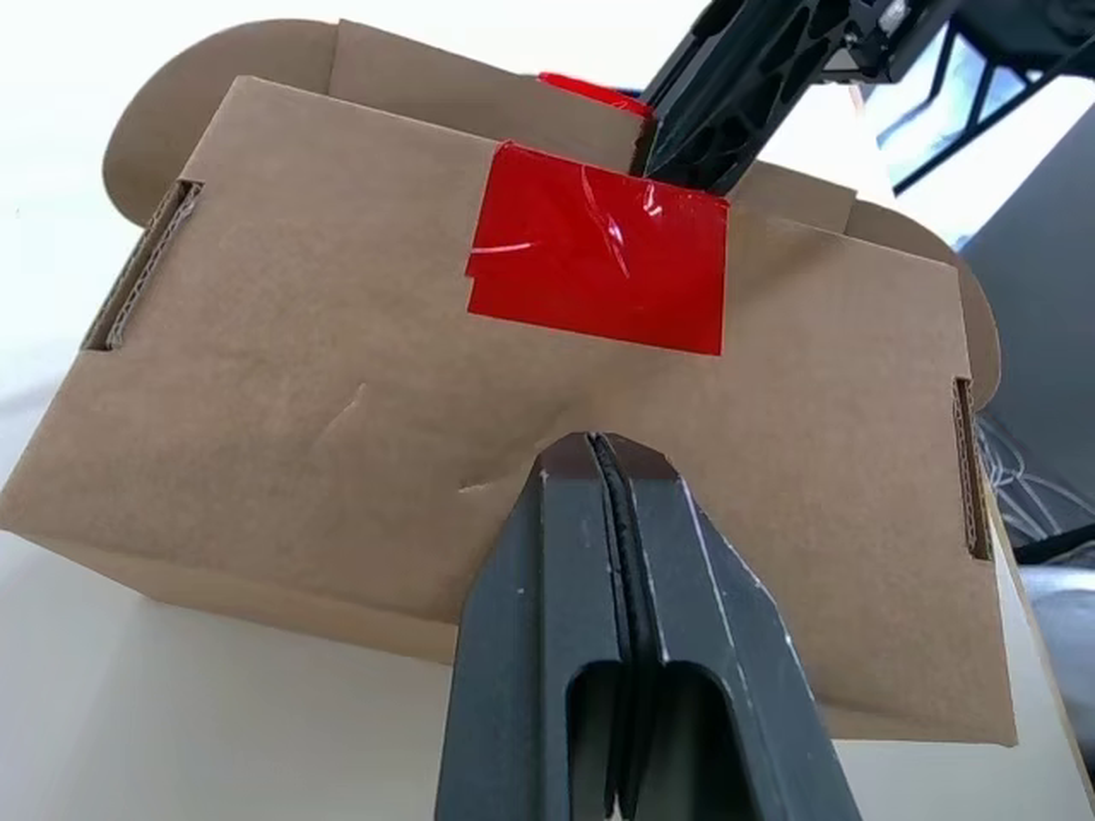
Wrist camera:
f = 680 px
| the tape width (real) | 45 mm. |
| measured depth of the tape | 118 mm. |
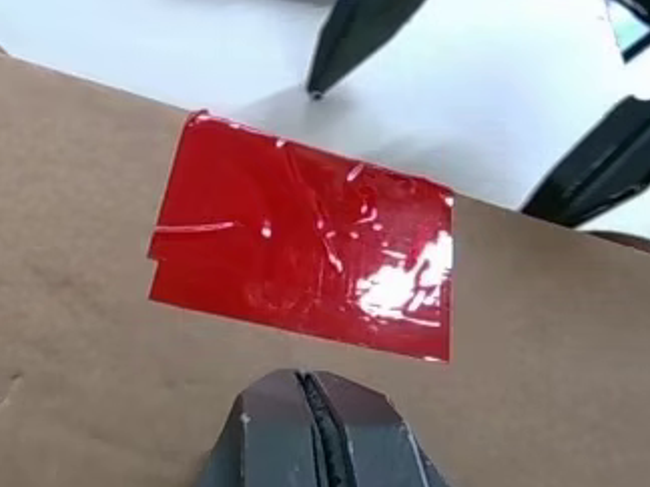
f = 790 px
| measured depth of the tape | 130 mm. |
